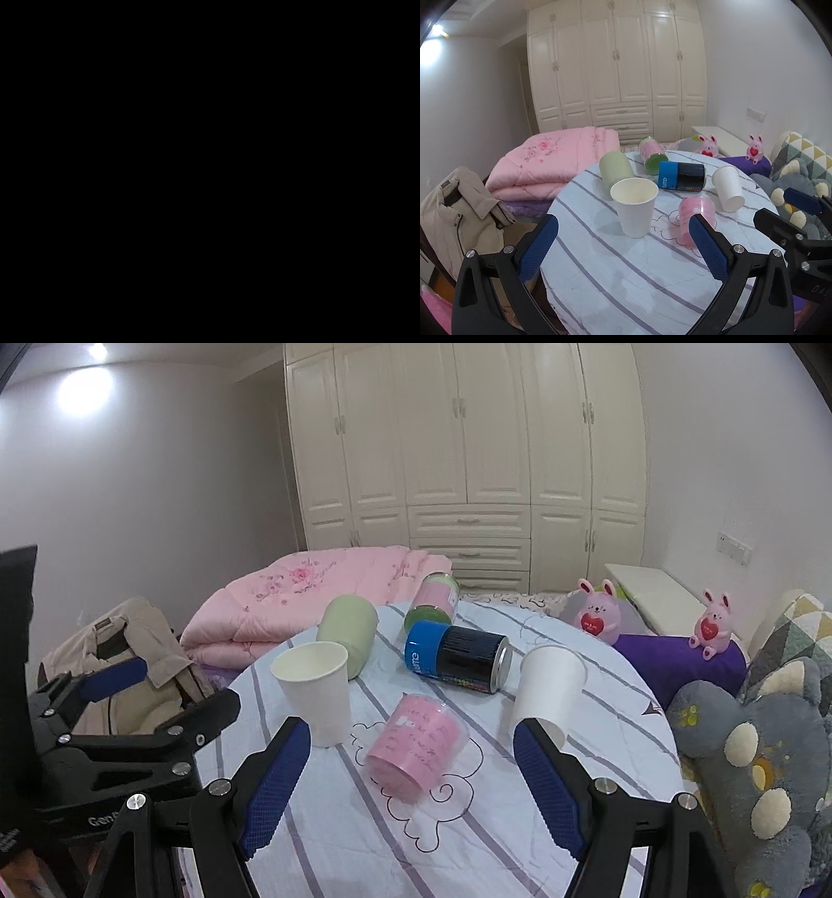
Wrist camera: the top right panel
Give your best guess for how wide the white paper cup located at (636, 206) is. Give it in m. Answer in JSON. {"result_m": 0.060}
Where along the depth axis is the table located at (626, 284), counting from the camera? Give it in m. Answer in JSON. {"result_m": 0.181}
The white paper cup located at (636, 206): how long? Give it in m. Answer in JSON. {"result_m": 0.101}
How far is the blue-black can located at (681, 176) from where the picture was taken? Give it in m. Answer in JSON. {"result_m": 0.331}
